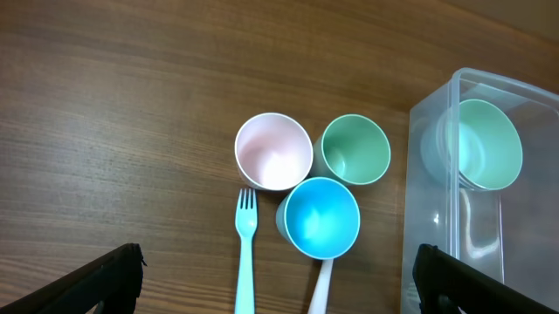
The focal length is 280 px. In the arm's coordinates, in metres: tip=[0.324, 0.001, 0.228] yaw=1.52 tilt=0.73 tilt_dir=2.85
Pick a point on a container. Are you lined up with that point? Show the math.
Container: pixel (493, 227)
Going straight down, the gripper lands at: (233, 238)
Offset right in the picture ≈ 0.375 m
Offset up in the picture ≈ 0.015 m
Picture right, in the arm's axes = (cos(yaw), sin(yaw)) = (cos(1.52), sin(1.52)) = (0.051, 0.999)
Picture up, in the arm's axes = (-sin(yaw), cos(yaw)) = (-0.999, 0.051)
Move = offset right × picture right + offset up × picture up = 0.375 × (0.051, 0.999) + 0.015 × (-0.999, 0.051) = (0.004, 0.375) m
Goal = tip + move = (0.324, 0.001) + (0.004, 0.375) = (0.328, 0.376) m
Length of the move = √(0.004² + 0.375²) = 0.375 m
Lined up (within 0.02 m)? 0.375 ≥ 0.02, so no
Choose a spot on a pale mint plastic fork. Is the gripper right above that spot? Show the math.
Pale mint plastic fork: pixel (247, 215)
Going straight down, the gripper lands at: (233, 238)
Offset right in the picture ≈ 0.014 m
Offset up in the picture ≈ 0.026 m
Picture right, in the arm's axes = (cos(yaw), sin(yaw)) = (cos(1.52), sin(1.52)) = (0.051, 0.999)
Picture up, in the arm's axes = (-sin(yaw), cos(yaw)) = (-0.999, 0.051)
Move = offset right × picture right + offset up × picture up = 0.014 × (0.051, 0.999) + 0.026 × (-0.999, 0.051) = (-0.025, 0.015) m
Goal = tip + move = (0.324, 0.001) + (-0.025, 0.015) = (0.299, 0.016) m
Length of the move = √((-0.025)² + 0.015²) = 0.029 m
Lined up (within 0.02 m)? 0.029 ≥ 0.02, so no
